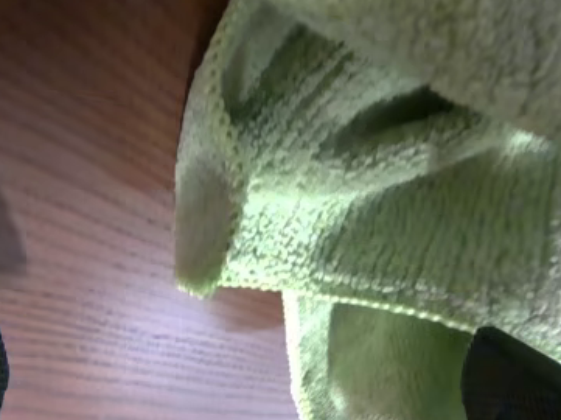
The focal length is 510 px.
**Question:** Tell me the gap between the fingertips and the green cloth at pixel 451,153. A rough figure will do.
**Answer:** The fingertips are 6 cm from the green cloth at pixel 451,153.

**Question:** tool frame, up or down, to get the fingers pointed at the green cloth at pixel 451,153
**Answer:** To aim directly at the green cloth at pixel 451,153, the end effector must shift, in its own frame, up.

